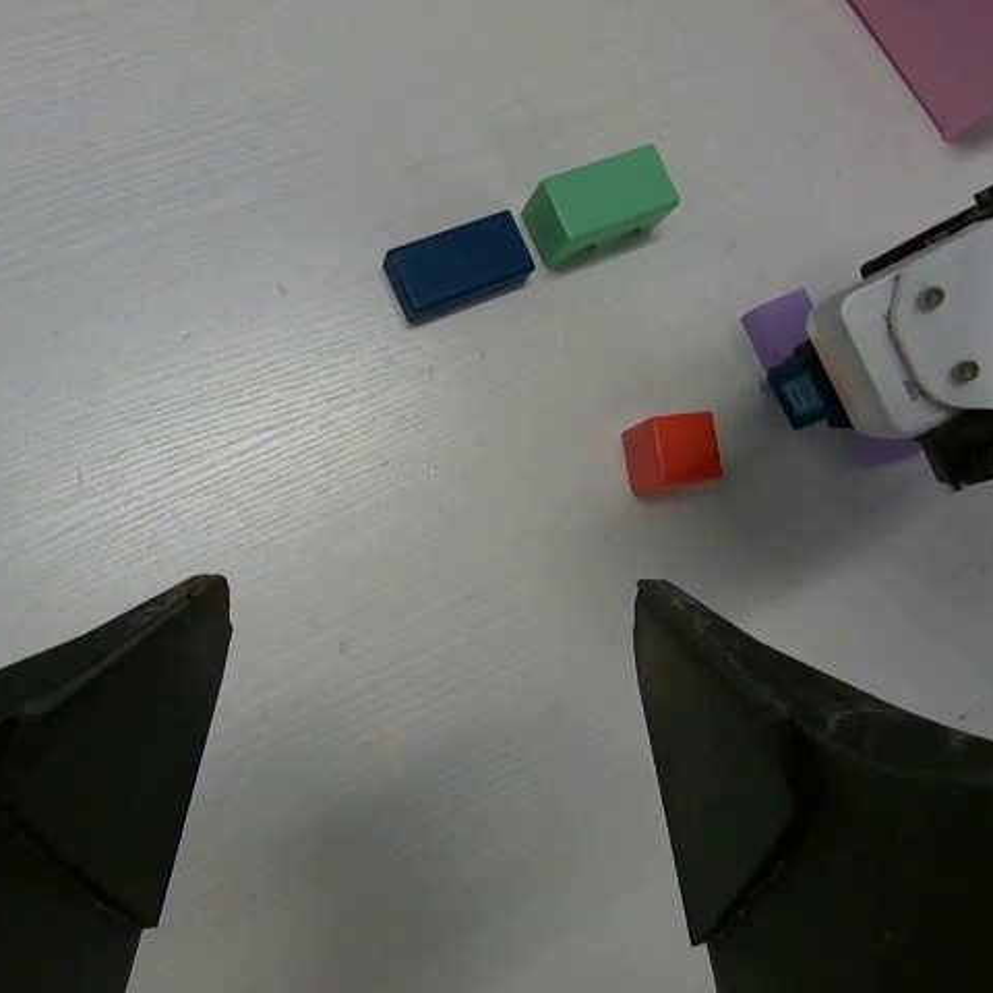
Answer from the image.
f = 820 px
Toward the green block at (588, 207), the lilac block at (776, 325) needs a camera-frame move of 9 cm left, 4 cm up and 3 cm back.
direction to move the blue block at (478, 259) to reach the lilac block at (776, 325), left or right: right
